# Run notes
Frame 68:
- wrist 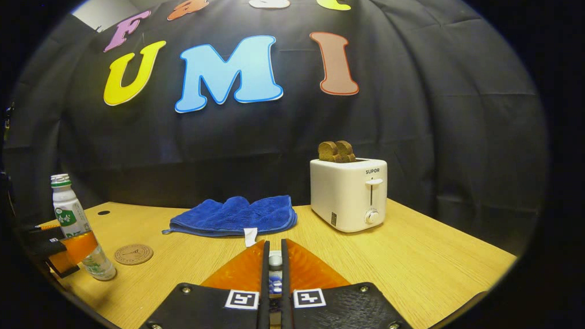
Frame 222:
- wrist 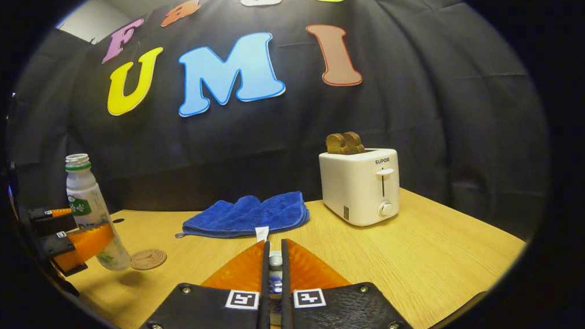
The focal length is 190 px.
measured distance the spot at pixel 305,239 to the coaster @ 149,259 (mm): 311
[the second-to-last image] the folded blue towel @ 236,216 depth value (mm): 386
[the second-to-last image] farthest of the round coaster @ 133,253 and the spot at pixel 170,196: spot at pixel 170,196
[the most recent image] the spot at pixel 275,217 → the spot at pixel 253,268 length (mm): 302
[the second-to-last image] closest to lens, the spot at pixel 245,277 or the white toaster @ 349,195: spot at pixel 245,277
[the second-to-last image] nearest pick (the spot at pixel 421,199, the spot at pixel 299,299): spot at pixel 299,299
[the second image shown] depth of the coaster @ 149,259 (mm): 221
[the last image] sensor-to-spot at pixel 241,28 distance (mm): 487
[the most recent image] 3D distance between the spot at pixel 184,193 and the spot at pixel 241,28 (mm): 728
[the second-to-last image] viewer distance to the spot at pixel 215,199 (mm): 533
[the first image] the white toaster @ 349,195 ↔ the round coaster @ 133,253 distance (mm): 437
